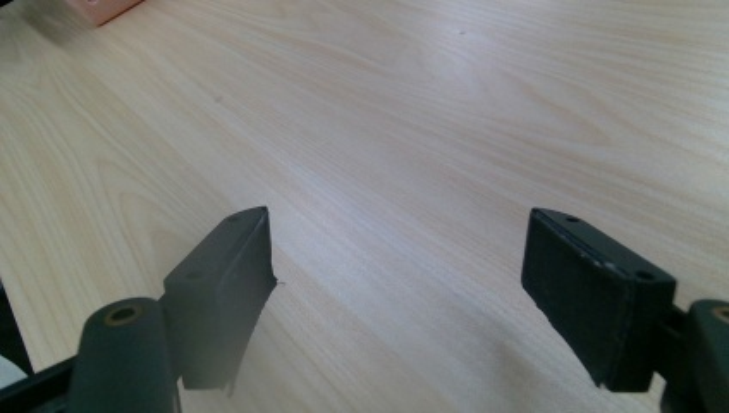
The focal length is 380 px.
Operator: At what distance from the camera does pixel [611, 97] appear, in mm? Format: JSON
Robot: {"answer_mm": 183}
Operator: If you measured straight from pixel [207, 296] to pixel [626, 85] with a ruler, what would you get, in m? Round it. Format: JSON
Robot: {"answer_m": 0.21}
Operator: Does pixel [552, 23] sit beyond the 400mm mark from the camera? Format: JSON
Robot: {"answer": false}
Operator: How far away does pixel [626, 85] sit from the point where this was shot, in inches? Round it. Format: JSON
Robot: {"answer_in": 7}
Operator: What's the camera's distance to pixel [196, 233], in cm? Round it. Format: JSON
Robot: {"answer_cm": 19}
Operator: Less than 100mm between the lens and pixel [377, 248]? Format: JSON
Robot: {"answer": false}
